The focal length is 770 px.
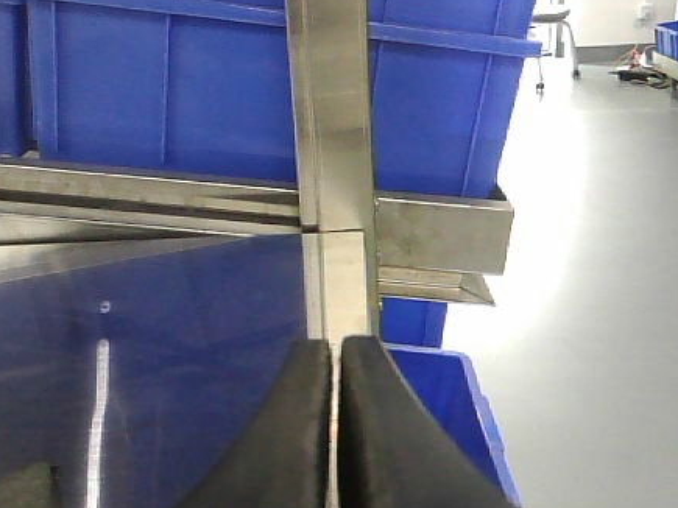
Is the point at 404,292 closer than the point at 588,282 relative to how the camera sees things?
Yes

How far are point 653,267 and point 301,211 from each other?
2114 millimetres

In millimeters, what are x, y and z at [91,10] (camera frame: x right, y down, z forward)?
(-220, -217, 675)

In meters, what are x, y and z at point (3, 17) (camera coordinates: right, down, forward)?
(-0.312, -0.220, 0.711)

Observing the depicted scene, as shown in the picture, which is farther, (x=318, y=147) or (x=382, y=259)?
(x=382, y=259)

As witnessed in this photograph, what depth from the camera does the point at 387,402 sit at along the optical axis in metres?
0.099

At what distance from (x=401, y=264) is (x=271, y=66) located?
0.735 ft

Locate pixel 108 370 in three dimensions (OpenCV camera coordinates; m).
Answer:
(-0.140, 0.070, 0.478)

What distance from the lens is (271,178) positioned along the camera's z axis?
29.26 inches

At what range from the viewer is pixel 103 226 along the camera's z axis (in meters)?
0.670

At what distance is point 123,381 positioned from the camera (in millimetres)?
467

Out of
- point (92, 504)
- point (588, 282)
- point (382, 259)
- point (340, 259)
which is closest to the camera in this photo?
point (92, 504)

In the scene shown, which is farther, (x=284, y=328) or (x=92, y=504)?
(x=284, y=328)

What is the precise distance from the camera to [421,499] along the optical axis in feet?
0.249

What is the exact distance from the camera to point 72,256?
637 millimetres

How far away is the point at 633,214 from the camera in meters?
2.916

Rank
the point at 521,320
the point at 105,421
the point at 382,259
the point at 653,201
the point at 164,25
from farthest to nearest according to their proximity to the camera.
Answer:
the point at 653,201 → the point at 521,320 → the point at 382,259 → the point at 164,25 → the point at 105,421

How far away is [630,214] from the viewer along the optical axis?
291.8 cm

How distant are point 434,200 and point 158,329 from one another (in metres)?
0.314

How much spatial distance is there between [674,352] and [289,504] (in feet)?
7.125

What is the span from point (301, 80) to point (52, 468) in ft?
1.170

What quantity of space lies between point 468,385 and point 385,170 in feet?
2.060

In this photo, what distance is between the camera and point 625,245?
266.7 centimetres
